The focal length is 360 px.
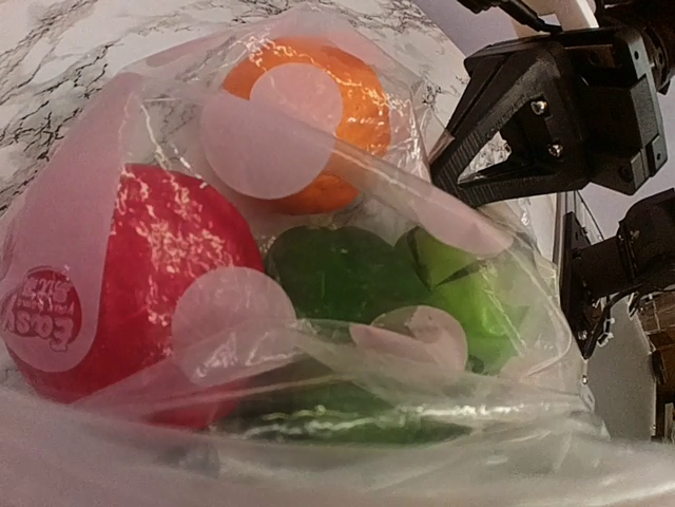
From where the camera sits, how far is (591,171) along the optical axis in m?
0.132

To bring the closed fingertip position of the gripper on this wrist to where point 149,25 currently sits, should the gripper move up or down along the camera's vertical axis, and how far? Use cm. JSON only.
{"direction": "up", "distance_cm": 19.0}

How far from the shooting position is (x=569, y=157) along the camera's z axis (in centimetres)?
13.0

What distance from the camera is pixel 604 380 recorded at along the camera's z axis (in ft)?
1.109

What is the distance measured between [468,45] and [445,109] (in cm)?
20.8

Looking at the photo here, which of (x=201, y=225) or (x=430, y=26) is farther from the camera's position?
(x=430, y=26)

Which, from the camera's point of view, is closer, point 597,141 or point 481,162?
point 597,141

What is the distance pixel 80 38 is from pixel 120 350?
180 millimetres

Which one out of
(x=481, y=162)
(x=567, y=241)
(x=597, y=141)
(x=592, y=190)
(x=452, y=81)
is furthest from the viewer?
(x=592, y=190)

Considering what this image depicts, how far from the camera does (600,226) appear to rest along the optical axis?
51.1cm

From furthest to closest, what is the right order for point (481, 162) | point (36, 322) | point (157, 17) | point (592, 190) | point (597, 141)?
point (592, 190) > point (481, 162) > point (157, 17) > point (597, 141) > point (36, 322)

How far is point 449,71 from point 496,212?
28.3 cm

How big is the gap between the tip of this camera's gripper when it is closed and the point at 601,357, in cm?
41.0

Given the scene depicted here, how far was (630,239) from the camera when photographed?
0.282 m

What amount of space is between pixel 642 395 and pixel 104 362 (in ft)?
2.379

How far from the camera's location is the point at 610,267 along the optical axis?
306mm

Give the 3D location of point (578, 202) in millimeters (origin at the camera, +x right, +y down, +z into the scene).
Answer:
(372, -92, 477)

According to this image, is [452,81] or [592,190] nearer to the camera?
[452,81]

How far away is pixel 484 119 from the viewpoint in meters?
0.126

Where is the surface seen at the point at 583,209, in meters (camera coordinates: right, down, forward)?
(0.385, -0.082, 0.481)

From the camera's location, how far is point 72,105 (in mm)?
121

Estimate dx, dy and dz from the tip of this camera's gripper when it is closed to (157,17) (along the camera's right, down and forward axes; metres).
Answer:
(-0.114, -0.201, 0.068)

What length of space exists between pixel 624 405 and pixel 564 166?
18.02 inches

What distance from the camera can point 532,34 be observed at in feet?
0.432

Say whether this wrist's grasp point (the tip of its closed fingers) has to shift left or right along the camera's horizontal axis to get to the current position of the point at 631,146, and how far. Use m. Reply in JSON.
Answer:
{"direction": "right", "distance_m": 0.115}

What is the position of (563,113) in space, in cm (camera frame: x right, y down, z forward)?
(9.2, -6.1, 12.1)

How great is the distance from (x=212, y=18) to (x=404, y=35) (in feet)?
0.724
